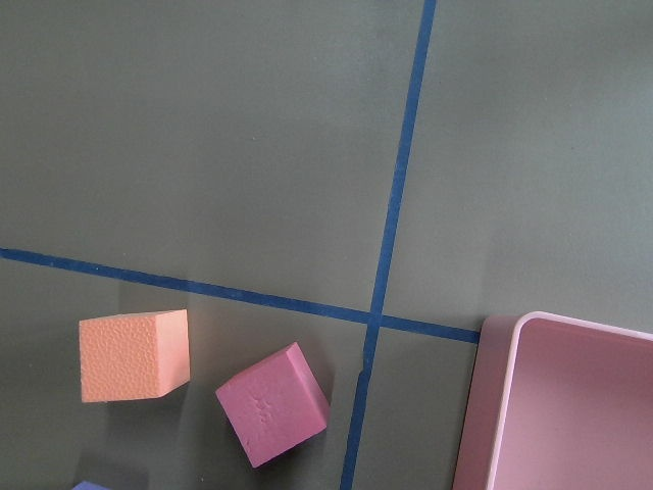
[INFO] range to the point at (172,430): 40.0 centimetres
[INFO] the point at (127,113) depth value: 42.0 centimetres
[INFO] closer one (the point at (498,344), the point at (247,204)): the point at (498,344)
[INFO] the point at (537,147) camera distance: 39.6 centimetres
